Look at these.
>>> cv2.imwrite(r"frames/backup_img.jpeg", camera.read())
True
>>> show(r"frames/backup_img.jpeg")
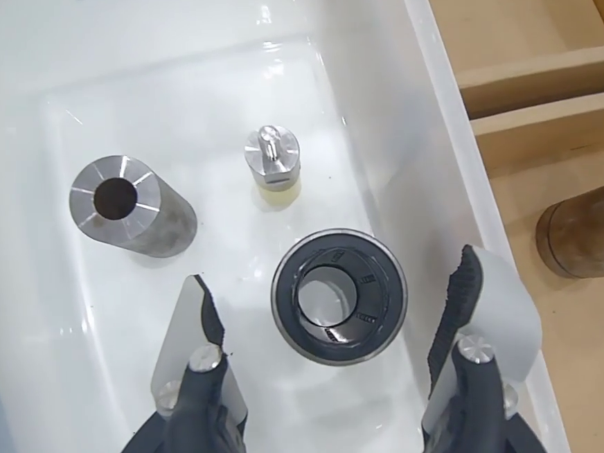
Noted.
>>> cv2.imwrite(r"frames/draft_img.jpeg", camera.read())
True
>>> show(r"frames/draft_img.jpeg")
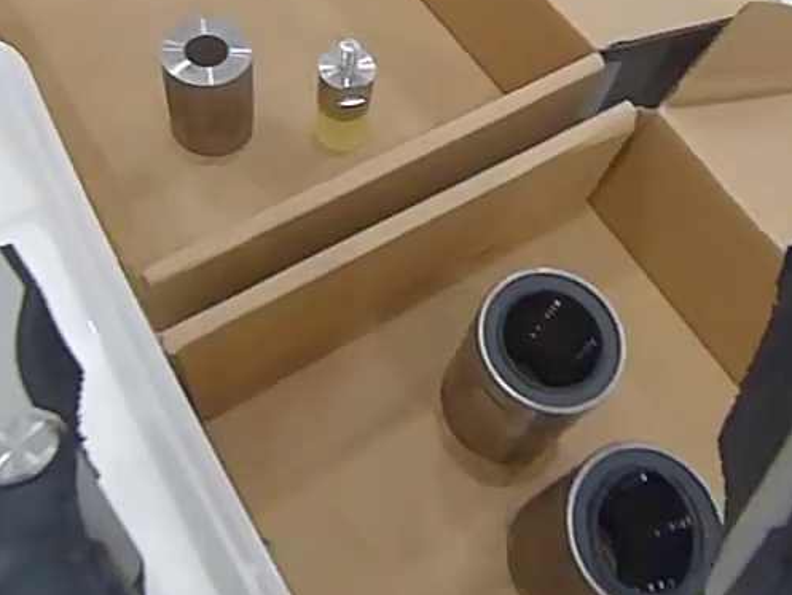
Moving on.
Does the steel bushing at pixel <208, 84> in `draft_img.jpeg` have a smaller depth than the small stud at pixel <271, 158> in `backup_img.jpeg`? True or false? false
